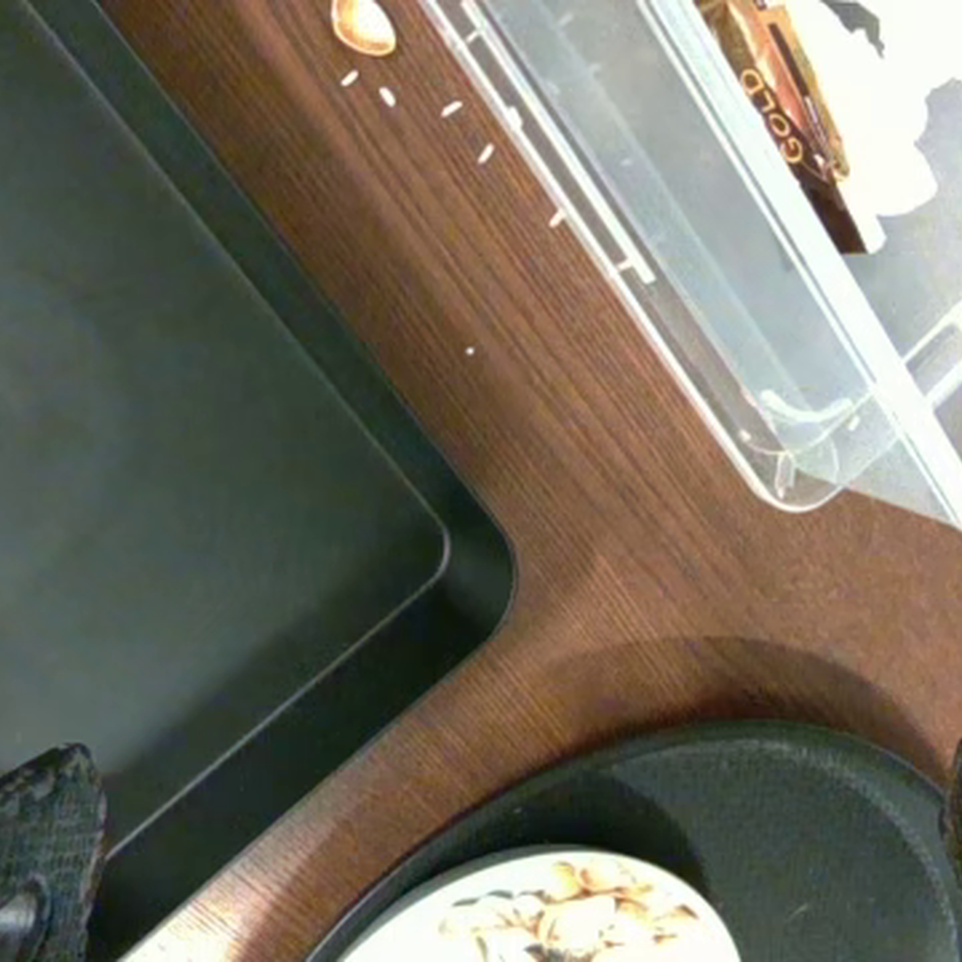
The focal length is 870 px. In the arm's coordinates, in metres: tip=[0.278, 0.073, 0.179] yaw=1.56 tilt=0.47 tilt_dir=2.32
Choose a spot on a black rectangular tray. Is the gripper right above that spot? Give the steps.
Black rectangular tray: pixel (81, 517)
Spot straight below the gripper: (316, 512)
Error right in the picture: about -0.066 m
Error up in the picture: about 0.002 m
Picture right, in the arm's axes = (cos(yaw), sin(yaw)) = (cos(1.56), sin(1.56)) = (0.011, 1.000)
Picture up, in the arm's axes = (-sin(yaw), cos(yaw)) = (-1.000, 0.011)
Move = error right * picture right + error up * picture up = -0.066 * (0.011, 1.000) + 0.002 * (-1.000, 0.011) = (-0.003, -0.066) m
Target = tip + move = (0.278, 0.073) + (-0.003, -0.066) = (0.275, 0.007) m
Distance to move = sqrt((-0.003)^2 + (-0.066)^2) = 0.066 m
Lined up (within 0.02 m)? 0.066 >= 0.02, so no
